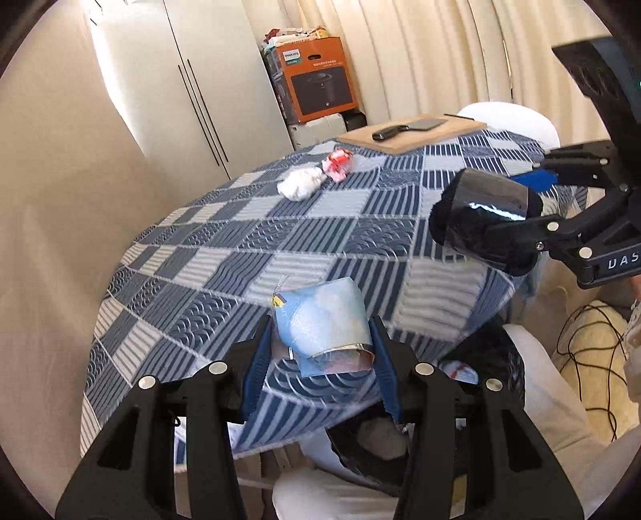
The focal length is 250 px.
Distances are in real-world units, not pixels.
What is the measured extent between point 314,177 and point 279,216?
0.279 feet

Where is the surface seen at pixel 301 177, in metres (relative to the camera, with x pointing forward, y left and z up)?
(0.360, 0.029, 0.127)

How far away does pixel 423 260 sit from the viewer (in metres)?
0.21

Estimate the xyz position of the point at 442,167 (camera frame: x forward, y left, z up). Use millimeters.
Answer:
(350, -201, 153)

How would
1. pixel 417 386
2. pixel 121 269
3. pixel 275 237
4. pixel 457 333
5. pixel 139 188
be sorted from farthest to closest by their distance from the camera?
pixel 139 188 > pixel 121 269 > pixel 275 237 > pixel 457 333 > pixel 417 386

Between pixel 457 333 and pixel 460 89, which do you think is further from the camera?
pixel 460 89

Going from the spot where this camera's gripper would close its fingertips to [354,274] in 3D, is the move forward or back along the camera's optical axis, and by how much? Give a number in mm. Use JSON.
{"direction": "forward", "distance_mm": 95}

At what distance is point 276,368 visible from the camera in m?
0.17

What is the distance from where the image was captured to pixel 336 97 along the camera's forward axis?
1296 millimetres

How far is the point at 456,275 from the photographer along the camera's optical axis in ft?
0.62

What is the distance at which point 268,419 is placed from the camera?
0.478 feet

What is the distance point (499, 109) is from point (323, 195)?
630mm

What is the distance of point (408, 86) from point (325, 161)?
1013mm

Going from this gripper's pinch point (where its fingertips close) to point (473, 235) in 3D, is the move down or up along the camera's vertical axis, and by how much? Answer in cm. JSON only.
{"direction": "up", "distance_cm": 5.0}

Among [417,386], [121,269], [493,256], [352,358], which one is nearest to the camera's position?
[417,386]

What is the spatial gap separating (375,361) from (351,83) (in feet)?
5.50

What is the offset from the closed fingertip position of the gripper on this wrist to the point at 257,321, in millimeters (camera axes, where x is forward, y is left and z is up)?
(82, 56, -20)

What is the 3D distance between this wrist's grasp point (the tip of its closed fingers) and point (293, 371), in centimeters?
5.9

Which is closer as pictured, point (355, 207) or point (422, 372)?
point (422, 372)

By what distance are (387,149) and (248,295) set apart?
38.5 cm

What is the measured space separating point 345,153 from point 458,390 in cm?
39.4

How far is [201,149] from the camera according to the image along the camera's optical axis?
1338 mm

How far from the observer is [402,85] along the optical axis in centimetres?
98.6

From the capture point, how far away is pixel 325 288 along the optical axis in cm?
11.9

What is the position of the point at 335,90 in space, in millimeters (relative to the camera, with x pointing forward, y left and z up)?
(1266, -96, 1057)

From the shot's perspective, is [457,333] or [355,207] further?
[355,207]

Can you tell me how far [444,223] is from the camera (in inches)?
5.51
